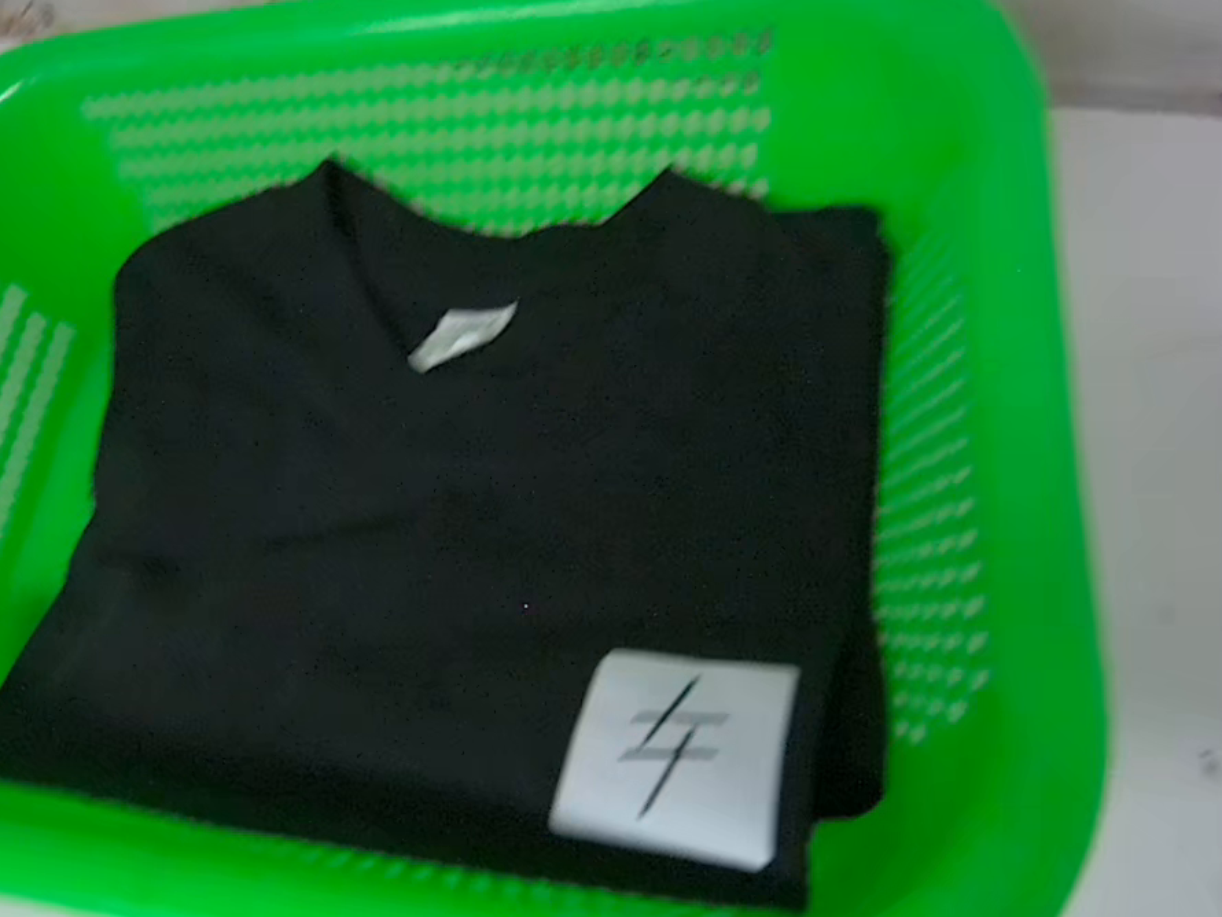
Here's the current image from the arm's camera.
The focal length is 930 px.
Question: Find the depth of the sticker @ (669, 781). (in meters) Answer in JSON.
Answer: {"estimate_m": 0.206}

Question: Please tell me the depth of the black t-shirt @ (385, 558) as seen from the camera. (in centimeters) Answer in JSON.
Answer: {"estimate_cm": 29.5}

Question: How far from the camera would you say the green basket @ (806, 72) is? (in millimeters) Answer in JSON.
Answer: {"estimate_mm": 272}

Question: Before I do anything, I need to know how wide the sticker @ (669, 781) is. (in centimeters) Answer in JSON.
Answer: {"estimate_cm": 4.8}

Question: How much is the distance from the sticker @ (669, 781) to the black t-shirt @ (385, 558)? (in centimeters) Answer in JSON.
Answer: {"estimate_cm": 12.3}

